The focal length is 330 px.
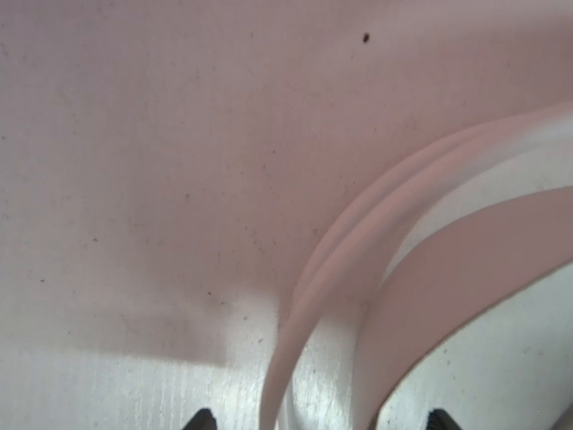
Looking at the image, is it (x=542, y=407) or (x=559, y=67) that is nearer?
(x=559, y=67)

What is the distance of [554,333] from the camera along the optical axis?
0.374ft

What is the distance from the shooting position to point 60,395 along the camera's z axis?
0.365ft

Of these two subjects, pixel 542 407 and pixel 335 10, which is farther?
pixel 542 407

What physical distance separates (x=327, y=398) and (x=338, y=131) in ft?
0.29

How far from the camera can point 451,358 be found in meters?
0.12

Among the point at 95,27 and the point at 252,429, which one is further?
the point at 252,429

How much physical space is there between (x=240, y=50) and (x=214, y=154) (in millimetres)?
27

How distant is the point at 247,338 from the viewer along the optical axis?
0.365 feet

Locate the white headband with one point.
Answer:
[435, 257]

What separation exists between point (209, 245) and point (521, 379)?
0.13 m

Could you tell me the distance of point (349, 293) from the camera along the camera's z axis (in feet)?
0.36

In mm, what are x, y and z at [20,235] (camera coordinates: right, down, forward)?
(-75, 6, 103)

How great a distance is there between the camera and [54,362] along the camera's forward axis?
0.11m

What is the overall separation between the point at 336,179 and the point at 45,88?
0.268 feet

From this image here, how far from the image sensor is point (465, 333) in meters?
0.11

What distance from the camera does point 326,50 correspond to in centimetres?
9.7

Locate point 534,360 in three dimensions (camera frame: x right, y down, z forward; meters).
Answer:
(0.096, 0.052, 0.116)
